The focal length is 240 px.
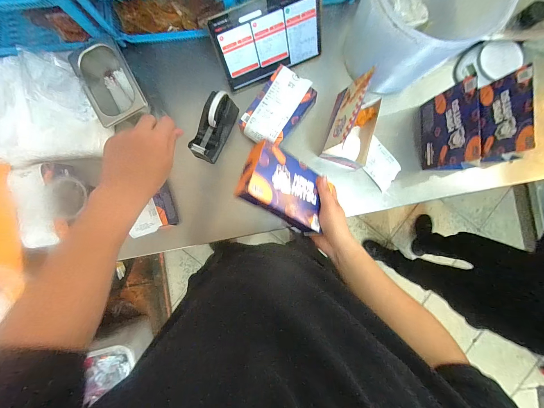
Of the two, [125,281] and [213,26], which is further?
[125,281]

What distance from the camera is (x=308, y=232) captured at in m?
0.453

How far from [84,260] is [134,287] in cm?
134.2

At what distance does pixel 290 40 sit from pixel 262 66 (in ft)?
0.283

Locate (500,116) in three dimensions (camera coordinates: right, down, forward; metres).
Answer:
(0.508, -0.195, 0.541)

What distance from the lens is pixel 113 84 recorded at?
602 mm

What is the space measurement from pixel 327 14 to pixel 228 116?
1.262 feet

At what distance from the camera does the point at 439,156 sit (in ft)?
1.911

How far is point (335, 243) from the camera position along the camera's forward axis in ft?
1.475

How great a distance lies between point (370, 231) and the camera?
5.110ft

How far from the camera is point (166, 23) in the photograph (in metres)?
0.593

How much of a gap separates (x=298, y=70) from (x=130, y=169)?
0.502 m

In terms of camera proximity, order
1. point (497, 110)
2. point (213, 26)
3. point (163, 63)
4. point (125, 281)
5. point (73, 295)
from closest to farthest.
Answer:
point (73, 295)
point (213, 26)
point (497, 110)
point (163, 63)
point (125, 281)

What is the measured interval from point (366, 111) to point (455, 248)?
100.3 cm

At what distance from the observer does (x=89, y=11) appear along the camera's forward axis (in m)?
0.482

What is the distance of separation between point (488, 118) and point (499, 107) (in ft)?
0.089

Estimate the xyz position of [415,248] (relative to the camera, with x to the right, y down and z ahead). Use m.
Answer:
(0.932, 0.288, 1.579)

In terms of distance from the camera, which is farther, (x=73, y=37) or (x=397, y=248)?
(x=397, y=248)

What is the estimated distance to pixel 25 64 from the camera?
1.808 ft

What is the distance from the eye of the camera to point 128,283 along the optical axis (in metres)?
1.426

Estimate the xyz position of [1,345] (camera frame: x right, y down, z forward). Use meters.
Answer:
(-0.265, 0.139, 0.238)

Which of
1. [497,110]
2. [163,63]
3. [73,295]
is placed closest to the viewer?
[73,295]

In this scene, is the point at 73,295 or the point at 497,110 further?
the point at 497,110
